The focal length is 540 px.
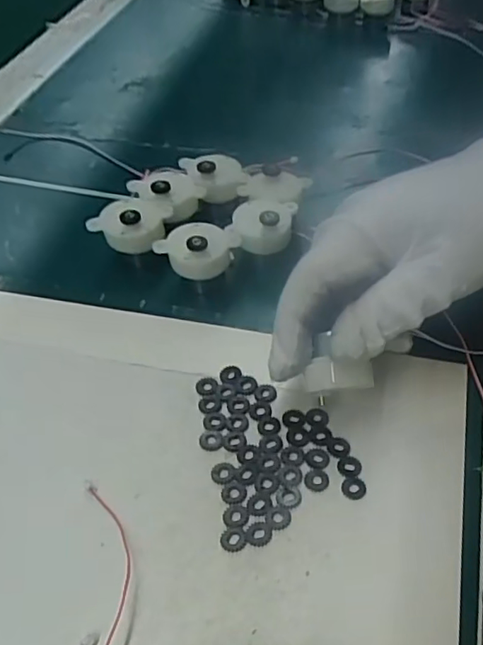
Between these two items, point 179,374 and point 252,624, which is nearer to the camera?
point 252,624

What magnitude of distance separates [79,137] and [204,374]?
0.238 m

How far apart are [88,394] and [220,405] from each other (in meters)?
0.065

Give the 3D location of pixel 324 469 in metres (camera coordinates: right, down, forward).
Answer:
(0.038, 0.067, 0.230)

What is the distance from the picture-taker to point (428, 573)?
18.8 cm

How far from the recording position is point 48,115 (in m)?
0.465

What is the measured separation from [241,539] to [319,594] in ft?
0.129

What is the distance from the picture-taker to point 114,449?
25.0 cm

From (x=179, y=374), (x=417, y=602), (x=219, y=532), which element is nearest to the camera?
(x=417, y=602)

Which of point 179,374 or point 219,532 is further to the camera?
point 179,374

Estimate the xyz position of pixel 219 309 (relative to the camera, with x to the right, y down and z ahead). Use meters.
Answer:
(-0.009, -0.002, 0.313)

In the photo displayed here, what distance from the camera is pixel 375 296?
0.228 m

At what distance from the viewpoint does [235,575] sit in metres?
0.201

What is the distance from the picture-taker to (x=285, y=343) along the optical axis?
0.775 feet

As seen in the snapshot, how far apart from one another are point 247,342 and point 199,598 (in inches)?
5.34

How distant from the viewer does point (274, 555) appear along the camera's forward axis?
204 mm

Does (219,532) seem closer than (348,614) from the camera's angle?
No

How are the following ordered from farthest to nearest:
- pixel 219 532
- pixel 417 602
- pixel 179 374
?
pixel 179 374
pixel 219 532
pixel 417 602

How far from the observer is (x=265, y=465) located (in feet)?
0.766

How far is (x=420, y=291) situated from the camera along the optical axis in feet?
0.739

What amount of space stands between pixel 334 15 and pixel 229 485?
1.600 feet

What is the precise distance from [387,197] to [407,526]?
14.0 cm

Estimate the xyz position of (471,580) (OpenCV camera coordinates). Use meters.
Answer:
(0.091, 0.102, 0.186)
